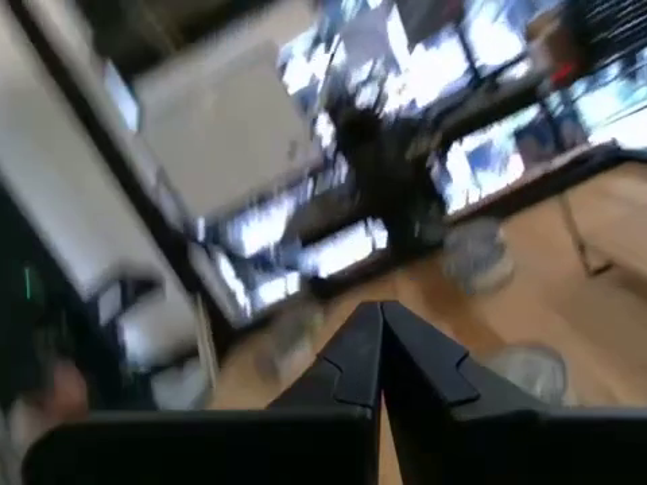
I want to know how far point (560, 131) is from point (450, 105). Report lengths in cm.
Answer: approx 193.8 cm
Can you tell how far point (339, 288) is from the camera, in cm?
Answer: 76.1 cm.
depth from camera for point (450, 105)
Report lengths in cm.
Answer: Somewhere near 105.1 cm.
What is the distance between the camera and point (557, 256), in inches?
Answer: Depth: 20.3 in.
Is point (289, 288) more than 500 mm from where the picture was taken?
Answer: Yes.
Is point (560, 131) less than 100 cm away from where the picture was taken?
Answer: No.
